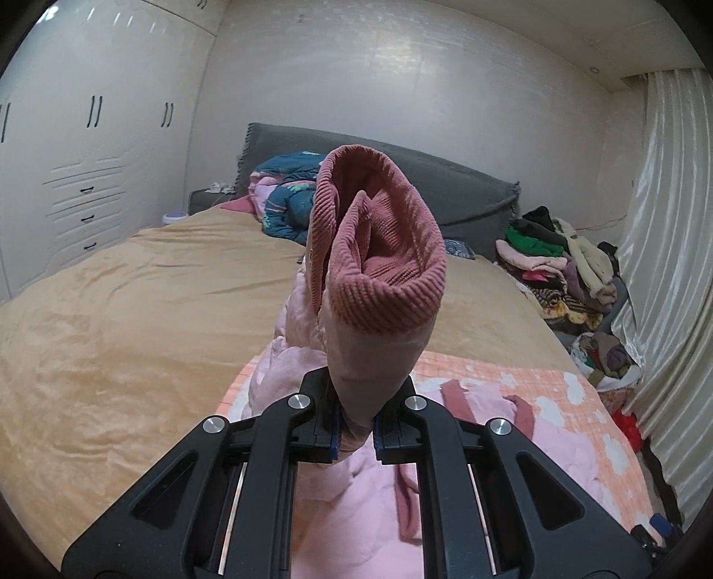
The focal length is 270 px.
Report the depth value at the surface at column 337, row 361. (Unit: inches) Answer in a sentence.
The range from the camera to the surface at column 337, row 361 is 3 inches.
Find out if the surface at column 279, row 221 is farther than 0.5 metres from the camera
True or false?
true
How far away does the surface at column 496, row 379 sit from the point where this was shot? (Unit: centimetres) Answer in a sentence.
The surface at column 496, row 379 has a depth from the camera of 63 centimetres.
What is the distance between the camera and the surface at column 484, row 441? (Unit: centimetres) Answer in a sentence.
The camera is separated from the surface at column 484, row 441 by 6 centimetres.
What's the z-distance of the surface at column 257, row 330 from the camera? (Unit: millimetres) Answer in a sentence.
The distance between the lens and the surface at column 257, row 330 is 619 millimetres.
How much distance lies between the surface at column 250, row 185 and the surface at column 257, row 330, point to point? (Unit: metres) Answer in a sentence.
The surface at column 250, row 185 and the surface at column 257, row 330 sit about 1.27 metres from each other.
